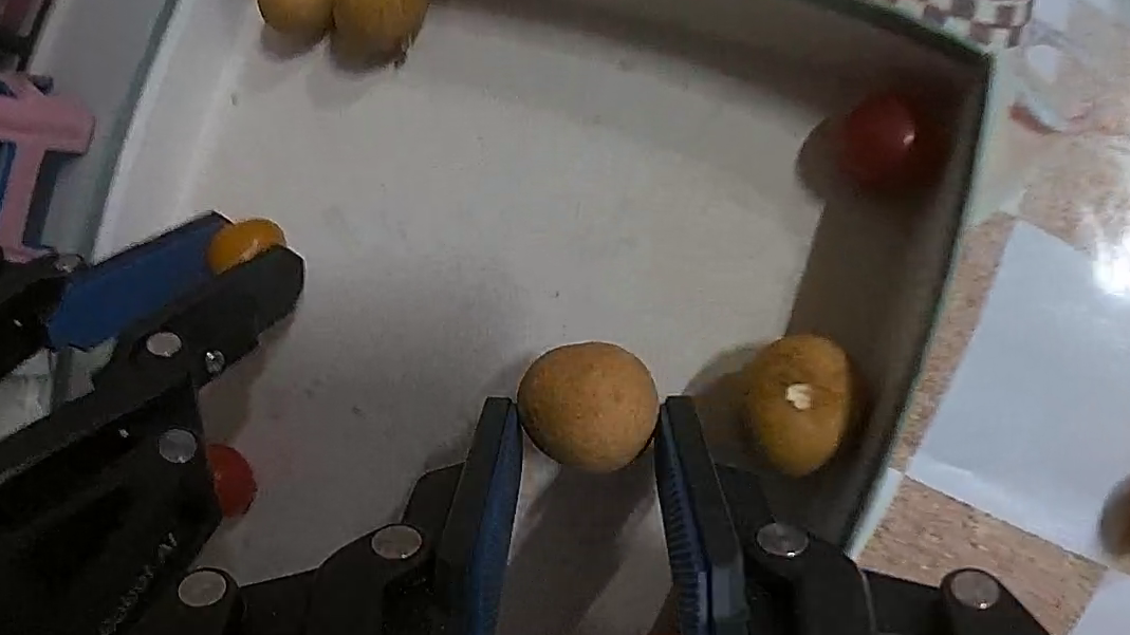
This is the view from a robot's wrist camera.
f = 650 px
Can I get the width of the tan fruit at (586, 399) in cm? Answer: 2.6 centimeters
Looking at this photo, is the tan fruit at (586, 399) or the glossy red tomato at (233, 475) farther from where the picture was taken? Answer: the glossy red tomato
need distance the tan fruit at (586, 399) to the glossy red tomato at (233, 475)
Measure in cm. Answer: 10.8 centimeters
